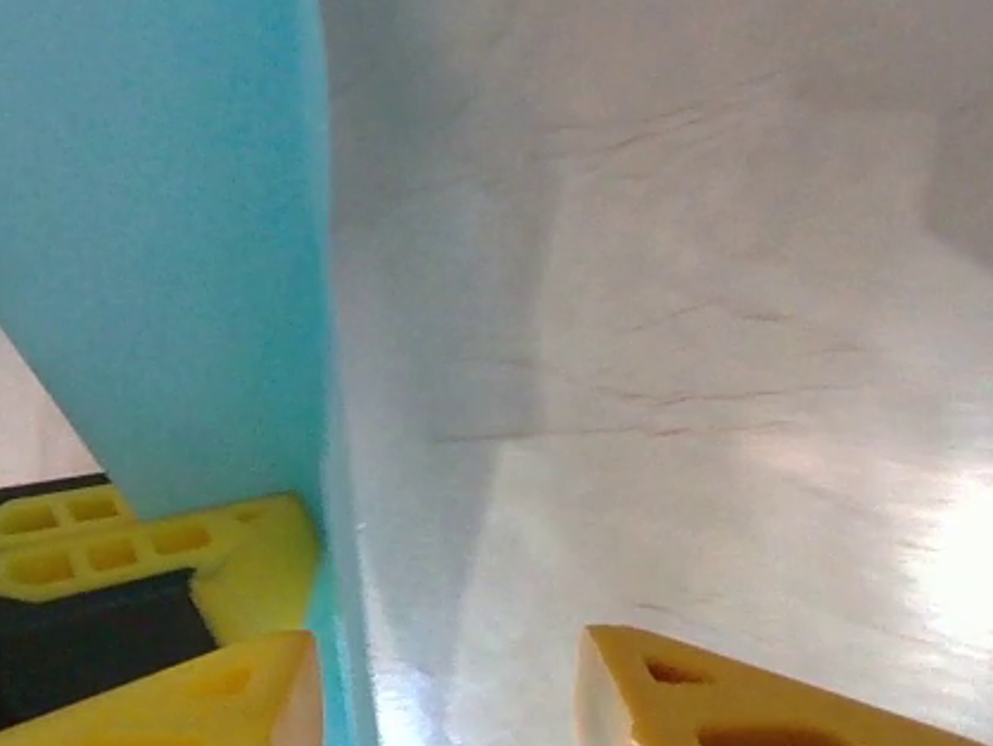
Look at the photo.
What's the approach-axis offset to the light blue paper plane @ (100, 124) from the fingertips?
Around 7.5 cm.
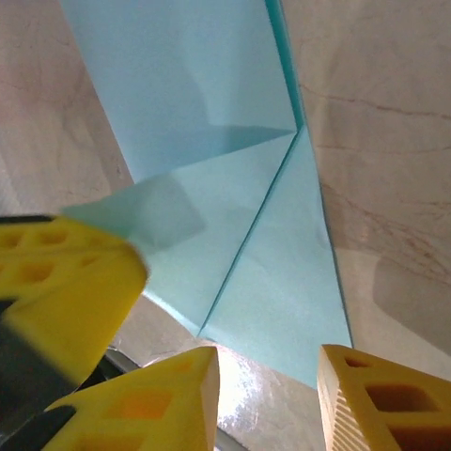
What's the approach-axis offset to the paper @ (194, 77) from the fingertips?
Around 5.6 cm.
